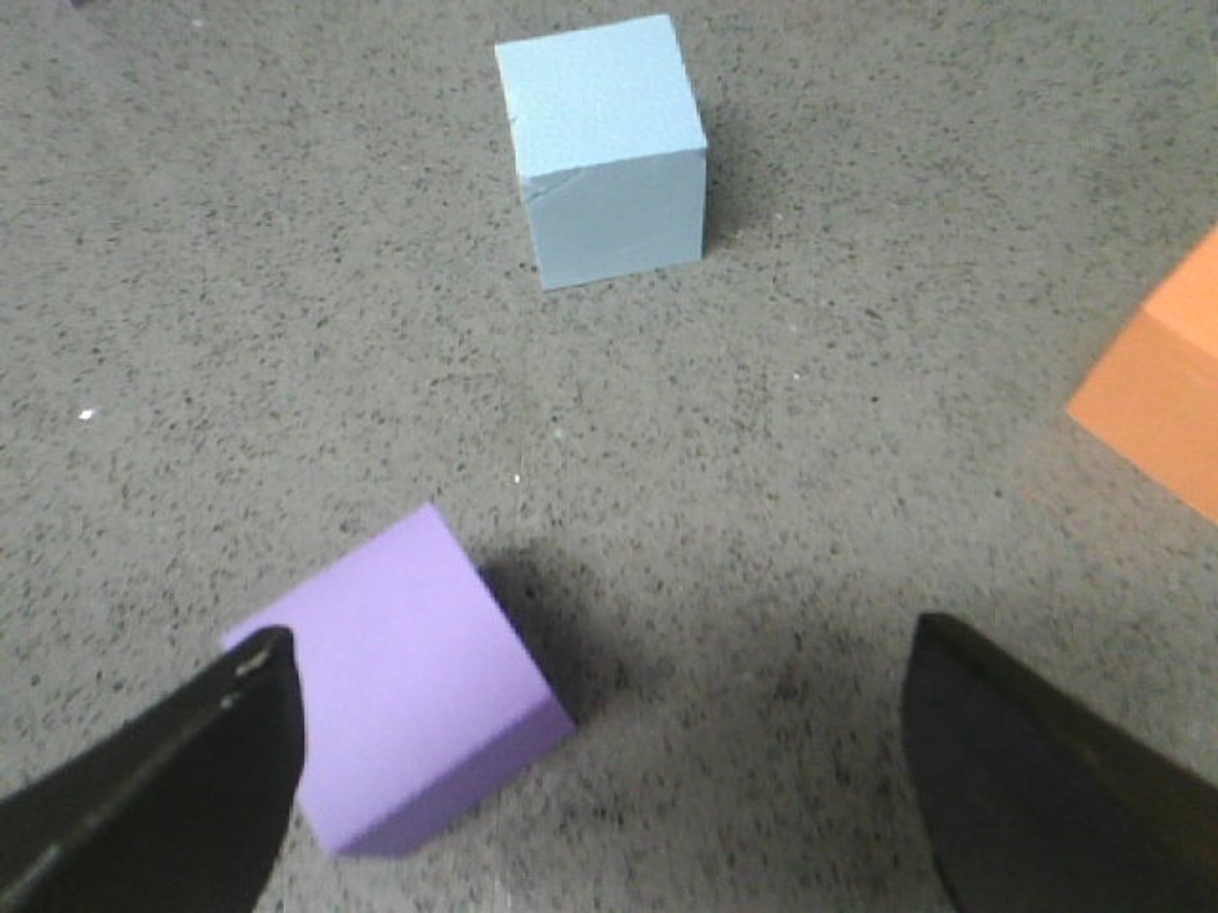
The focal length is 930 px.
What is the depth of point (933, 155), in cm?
35.7
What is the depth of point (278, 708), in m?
0.107
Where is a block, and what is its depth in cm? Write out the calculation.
Location: (602, 109)
Edges: (516, 168), (703, 133)
Apparent span = sqrt((703 - 516)^2 + (168 - 133)^2) = 190 px
Physical span: about 5.9 cm
Depth = focal length * physical span / apparent span = 930 * 5.9 / 190 = 28.9 cm
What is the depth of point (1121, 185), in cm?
34.5
